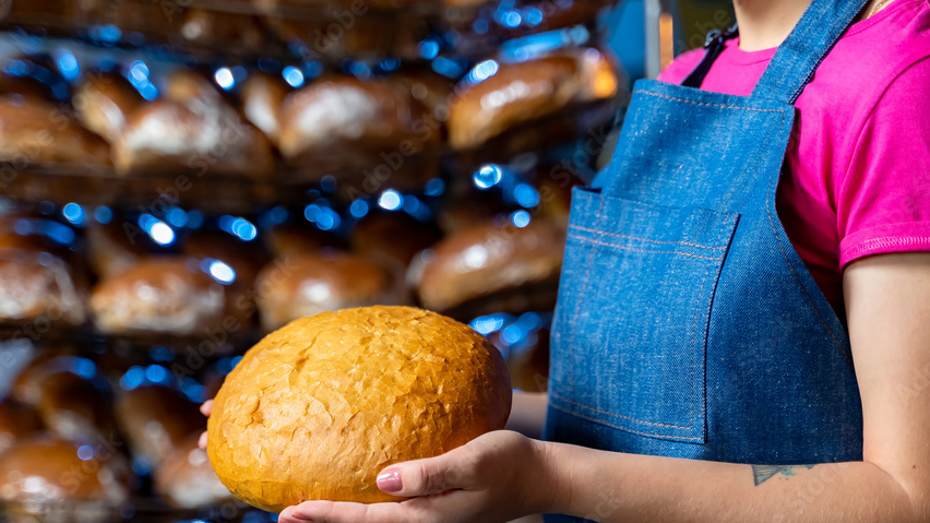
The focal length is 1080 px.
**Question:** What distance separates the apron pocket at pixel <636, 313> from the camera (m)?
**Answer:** 0.683

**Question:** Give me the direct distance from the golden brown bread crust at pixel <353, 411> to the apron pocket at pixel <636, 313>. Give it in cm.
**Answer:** 19.0

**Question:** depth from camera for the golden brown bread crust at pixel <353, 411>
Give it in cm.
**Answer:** 64.6

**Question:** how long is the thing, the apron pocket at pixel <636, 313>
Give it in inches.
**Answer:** 5.8

